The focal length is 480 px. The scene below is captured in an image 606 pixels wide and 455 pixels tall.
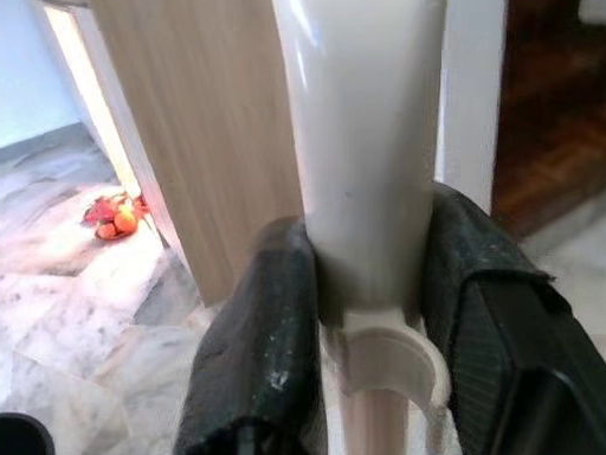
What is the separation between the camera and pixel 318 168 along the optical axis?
73mm

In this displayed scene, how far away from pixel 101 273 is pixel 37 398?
47.4 cm

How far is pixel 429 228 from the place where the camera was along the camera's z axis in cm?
7.8

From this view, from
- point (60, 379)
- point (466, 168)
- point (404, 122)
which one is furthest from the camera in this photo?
point (60, 379)

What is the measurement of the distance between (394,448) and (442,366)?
60 mm

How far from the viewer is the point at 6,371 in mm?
1231

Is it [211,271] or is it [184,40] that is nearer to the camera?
[184,40]

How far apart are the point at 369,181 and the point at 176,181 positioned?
108.8 centimetres

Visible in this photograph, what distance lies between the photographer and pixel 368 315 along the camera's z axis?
77 millimetres

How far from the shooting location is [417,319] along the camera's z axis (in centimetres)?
8.1

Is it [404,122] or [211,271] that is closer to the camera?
[404,122]

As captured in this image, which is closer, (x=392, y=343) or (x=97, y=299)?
(x=392, y=343)

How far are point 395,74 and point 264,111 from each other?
3.684 ft

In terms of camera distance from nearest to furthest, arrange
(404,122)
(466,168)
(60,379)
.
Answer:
(404,122), (466,168), (60,379)

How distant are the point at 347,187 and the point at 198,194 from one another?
1.112 metres

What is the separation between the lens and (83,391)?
3.701 ft

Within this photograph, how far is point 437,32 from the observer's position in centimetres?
6.7

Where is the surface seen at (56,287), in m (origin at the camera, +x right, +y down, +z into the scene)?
(-0.774, 0.188, 1.511)

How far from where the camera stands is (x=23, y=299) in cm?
148.8

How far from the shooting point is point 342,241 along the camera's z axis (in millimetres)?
75

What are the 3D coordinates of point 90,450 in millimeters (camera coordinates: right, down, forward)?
(-441, 464, 994)

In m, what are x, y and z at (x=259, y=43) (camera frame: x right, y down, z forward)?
(-0.096, -0.411, 1.078)

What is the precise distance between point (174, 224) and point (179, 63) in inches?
14.56
